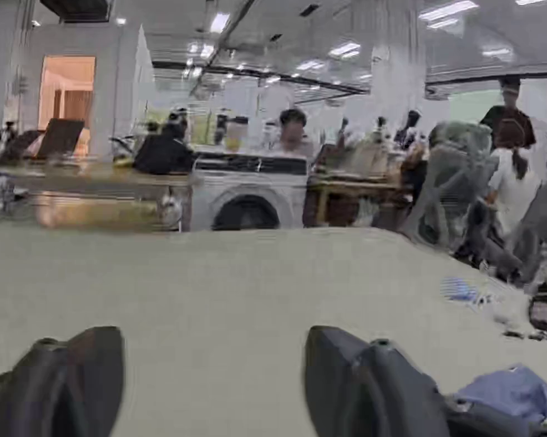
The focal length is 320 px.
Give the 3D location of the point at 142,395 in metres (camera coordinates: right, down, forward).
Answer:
(-0.168, 0.252, 0.370)

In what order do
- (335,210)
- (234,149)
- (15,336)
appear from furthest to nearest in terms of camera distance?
(335,210), (234,149), (15,336)

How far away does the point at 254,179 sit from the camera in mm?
1526

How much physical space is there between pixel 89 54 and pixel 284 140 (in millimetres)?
4985

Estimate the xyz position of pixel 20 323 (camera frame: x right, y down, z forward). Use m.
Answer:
(-0.435, 0.203, 0.418)

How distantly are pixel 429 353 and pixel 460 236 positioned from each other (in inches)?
51.51

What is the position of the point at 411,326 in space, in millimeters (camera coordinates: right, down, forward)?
(315, 242, 655)

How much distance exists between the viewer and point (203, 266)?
0.86m

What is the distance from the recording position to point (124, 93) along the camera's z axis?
537.8cm

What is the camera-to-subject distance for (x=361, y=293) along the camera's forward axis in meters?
0.80

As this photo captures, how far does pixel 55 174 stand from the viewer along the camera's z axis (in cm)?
100.5

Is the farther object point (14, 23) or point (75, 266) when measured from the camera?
point (14, 23)

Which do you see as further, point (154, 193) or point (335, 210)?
point (335, 210)

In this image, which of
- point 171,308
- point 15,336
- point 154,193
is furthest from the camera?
point 154,193

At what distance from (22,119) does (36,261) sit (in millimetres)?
6018

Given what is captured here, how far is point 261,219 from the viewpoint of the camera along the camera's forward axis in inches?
64.17

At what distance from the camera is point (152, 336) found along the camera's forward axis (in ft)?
1.66

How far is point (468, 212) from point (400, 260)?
2.881ft

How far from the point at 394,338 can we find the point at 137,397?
1.616 ft

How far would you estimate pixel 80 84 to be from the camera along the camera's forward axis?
16.322 feet

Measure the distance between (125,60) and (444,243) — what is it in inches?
241.99

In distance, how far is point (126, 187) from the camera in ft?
3.84
